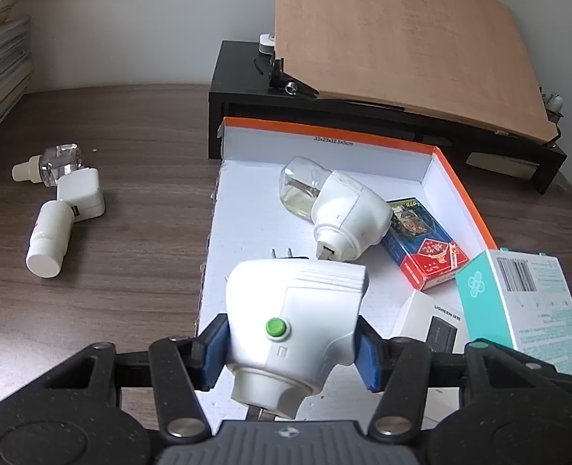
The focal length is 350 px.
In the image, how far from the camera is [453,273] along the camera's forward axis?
26.8 centimetres

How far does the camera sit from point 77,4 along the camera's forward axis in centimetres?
37.0

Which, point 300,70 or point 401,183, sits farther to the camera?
point 401,183

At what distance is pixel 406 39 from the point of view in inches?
13.66

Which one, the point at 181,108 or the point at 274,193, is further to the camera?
the point at 181,108

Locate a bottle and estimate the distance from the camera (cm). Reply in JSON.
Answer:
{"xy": [335, 213], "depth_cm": 25.3}

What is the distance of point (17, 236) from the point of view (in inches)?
9.64

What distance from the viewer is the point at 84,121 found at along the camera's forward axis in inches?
15.10

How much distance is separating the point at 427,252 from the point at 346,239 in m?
0.078

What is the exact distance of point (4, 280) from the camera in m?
0.213

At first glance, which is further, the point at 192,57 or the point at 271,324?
the point at 192,57

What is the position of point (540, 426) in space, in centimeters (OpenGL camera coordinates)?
(5.1, -3.8, -4.8)

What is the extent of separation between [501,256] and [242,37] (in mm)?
454

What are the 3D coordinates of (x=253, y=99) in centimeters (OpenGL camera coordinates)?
(-3.1, 12.3, -30.9)

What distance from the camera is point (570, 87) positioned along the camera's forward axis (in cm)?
51.1

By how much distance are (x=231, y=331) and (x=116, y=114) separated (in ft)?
1.271

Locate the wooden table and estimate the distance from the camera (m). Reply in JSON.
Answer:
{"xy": [105, 279], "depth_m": 0.235}

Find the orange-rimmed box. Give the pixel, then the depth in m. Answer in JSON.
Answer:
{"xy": [462, 199], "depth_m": 0.296}

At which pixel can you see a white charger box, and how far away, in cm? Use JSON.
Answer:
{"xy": [432, 326], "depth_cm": 21.0}

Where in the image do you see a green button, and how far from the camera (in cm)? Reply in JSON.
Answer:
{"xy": [276, 327], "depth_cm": 11.8}

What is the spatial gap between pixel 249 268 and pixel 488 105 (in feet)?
1.181

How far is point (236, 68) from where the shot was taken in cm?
35.1
